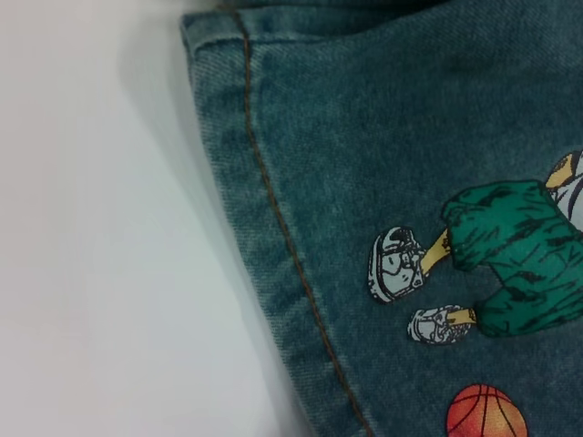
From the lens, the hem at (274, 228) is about 0.16 metres away.
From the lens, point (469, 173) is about 0.18 metres away.
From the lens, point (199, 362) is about 0.16 metres away.
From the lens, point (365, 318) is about 0.17 metres away.
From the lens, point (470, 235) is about 0.18 metres away.
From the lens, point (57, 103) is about 0.15 metres away.
